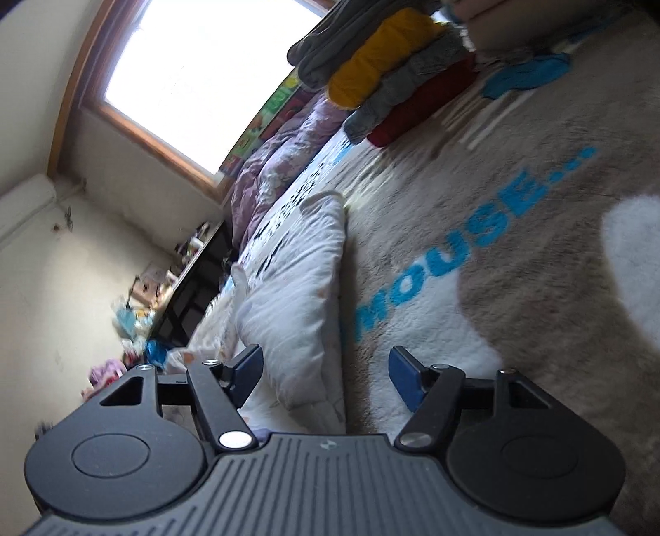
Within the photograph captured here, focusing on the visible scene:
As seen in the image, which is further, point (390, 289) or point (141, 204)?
point (141, 204)

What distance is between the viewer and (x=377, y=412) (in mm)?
142

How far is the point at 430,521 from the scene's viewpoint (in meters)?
0.035

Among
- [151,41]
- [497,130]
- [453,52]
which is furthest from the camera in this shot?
[151,41]

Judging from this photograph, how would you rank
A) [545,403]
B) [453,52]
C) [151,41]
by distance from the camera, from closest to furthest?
1. [545,403]
2. [453,52]
3. [151,41]

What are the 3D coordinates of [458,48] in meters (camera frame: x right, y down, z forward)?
(0.155, -0.269, 0.260)

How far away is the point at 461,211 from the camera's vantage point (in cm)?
17.6

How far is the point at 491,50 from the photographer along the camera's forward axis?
0.223 metres

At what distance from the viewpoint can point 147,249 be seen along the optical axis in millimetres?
2284

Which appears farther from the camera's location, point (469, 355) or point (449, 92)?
point (449, 92)

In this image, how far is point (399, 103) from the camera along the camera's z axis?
1.157 ft

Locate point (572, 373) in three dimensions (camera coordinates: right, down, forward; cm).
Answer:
(8.0, 3.1, 7.2)

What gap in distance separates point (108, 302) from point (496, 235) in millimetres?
2353

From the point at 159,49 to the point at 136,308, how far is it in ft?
6.008

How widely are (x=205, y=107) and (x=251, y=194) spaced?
75.3cm

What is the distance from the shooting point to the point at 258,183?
163.4 cm

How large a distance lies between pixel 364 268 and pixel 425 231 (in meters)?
0.066

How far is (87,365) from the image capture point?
4.795ft

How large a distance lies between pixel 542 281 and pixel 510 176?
81 mm

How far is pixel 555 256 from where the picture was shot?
0.330ft

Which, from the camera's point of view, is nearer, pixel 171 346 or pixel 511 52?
pixel 511 52

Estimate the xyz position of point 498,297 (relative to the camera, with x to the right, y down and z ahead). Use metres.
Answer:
(0.074, 0.008, 0.118)

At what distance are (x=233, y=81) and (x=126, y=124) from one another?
36.43 inches
